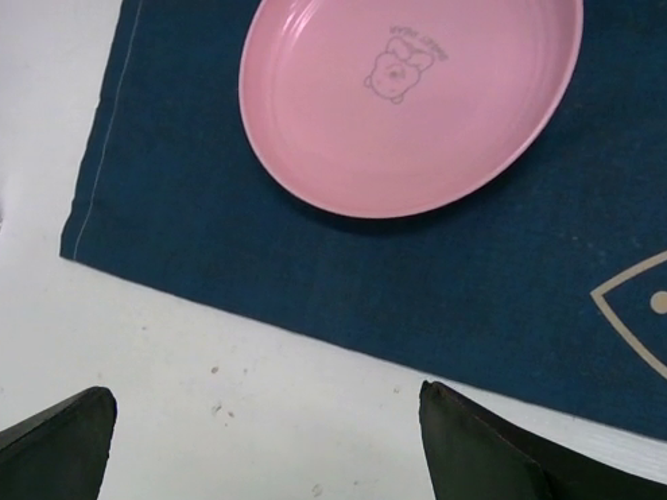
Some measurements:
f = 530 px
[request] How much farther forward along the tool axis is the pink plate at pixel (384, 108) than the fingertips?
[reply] The pink plate at pixel (384, 108) is 24 cm ahead.
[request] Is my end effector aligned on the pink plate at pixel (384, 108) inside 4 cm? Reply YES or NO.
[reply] NO
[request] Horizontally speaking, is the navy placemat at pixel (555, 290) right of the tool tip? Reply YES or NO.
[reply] YES
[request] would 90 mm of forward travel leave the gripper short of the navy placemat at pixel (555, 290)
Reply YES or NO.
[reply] YES
